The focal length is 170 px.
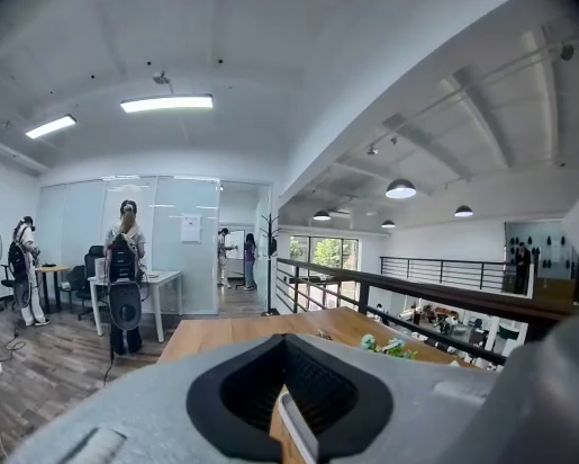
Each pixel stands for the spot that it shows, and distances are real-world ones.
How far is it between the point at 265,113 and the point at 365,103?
2.236m

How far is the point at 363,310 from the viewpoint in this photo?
106.8cm

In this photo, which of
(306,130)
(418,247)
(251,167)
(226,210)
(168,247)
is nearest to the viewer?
(306,130)

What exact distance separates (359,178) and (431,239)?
355.9cm

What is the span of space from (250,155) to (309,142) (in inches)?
56.29

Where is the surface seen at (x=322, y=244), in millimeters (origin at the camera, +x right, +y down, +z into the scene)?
(1367, 530, 7046)

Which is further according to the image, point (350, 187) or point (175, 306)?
point (350, 187)

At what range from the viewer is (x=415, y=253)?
5.808 meters

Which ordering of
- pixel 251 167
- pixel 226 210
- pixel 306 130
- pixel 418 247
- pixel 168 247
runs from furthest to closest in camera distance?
1. pixel 418 247
2. pixel 226 210
3. pixel 251 167
4. pixel 168 247
5. pixel 306 130

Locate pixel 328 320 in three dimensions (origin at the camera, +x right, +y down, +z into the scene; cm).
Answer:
(21.8, 47.8, 84.0)

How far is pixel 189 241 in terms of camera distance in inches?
104.61

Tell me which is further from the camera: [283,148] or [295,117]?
[283,148]

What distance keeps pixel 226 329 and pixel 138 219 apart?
9.710 feet

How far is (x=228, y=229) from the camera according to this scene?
5.246 m

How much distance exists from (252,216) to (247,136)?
259.4cm

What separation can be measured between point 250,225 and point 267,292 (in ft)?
9.108

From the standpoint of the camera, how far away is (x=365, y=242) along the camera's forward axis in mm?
7126

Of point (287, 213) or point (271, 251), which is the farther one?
point (287, 213)

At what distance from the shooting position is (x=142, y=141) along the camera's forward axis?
2.454 m

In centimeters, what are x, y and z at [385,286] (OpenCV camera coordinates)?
(59.1, 32.4, 93.4)

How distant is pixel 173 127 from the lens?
2623 mm

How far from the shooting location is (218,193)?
9.472ft

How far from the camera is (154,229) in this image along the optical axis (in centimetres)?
247.3
